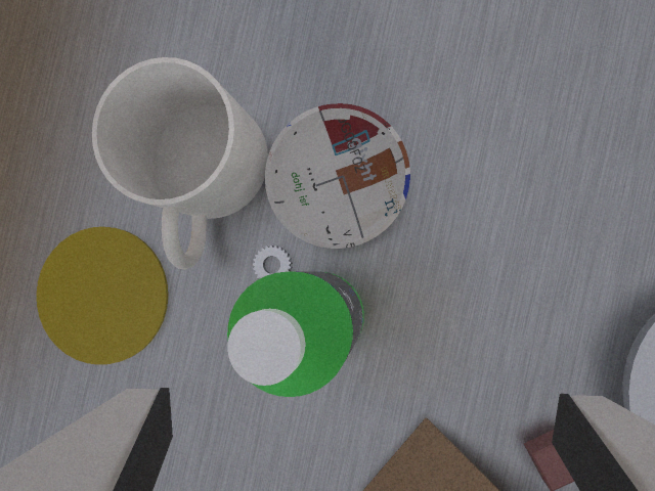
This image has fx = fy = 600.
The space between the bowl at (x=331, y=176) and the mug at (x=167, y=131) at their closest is 5 millimeters.
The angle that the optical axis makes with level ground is 83°.
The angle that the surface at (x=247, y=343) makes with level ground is 0°.
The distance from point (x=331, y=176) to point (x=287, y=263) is 68 millimeters.
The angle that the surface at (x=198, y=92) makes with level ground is 90°.
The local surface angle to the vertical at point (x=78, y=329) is 90°.
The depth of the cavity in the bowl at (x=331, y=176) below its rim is 21 millimeters.
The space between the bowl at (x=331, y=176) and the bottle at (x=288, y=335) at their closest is 16 millimeters.
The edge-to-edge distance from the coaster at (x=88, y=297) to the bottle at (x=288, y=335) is 80 millimeters.
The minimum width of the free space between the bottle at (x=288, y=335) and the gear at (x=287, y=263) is 4 millimeters.
